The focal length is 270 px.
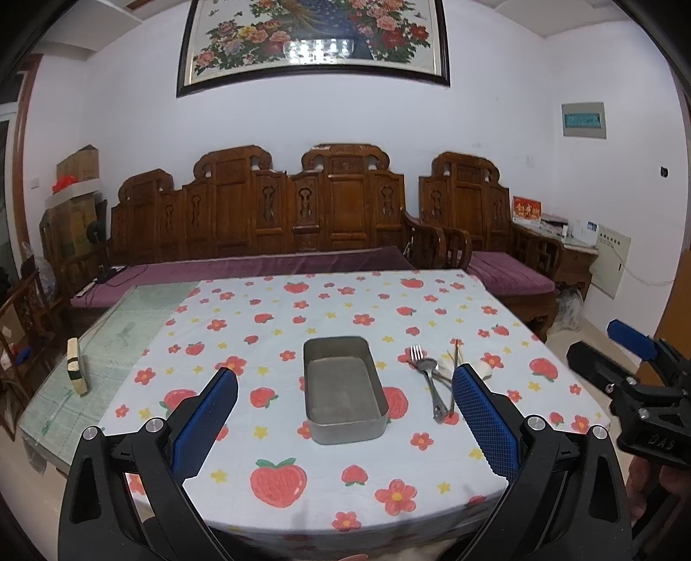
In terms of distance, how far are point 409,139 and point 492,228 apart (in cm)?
81.6

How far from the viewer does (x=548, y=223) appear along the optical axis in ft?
4.942

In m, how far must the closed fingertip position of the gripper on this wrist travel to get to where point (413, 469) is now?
0.298

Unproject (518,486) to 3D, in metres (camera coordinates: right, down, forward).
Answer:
(0.043, 0.048, 0.042)

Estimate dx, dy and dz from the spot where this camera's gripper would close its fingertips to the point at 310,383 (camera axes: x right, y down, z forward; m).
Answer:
(-0.064, 0.133, 0.342)

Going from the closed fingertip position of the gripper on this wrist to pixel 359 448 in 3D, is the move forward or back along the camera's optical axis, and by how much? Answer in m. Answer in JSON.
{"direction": "forward", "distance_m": 0.219}

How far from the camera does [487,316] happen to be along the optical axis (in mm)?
680

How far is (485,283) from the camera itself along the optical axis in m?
1.097

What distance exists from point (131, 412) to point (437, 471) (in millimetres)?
551

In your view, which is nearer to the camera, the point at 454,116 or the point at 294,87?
the point at 294,87

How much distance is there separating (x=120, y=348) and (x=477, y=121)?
2185 millimetres

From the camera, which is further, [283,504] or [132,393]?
[132,393]

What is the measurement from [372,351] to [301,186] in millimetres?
1218

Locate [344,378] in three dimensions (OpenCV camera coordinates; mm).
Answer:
(-1, 160, 486)

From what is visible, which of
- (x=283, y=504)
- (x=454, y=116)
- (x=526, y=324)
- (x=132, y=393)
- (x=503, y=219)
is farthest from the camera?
(x=503, y=219)

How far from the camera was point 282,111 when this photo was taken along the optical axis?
1303 millimetres

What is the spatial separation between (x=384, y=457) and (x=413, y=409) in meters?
0.110

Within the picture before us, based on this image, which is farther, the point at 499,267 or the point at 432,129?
the point at 432,129

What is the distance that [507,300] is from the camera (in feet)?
3.627

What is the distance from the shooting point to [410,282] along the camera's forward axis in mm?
887

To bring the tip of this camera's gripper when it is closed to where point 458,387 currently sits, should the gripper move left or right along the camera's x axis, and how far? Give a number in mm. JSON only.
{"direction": "right", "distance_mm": 51}

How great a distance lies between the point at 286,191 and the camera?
146.4cm

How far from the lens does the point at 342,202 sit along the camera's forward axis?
4.922ft

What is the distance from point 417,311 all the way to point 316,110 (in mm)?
1358

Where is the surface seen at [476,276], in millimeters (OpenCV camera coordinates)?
(613, -79, 1130)

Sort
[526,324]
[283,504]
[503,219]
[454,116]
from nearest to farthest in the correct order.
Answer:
[283,504] → [526,324] → [454,116] → [503,219]

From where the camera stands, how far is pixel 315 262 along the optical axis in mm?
1371
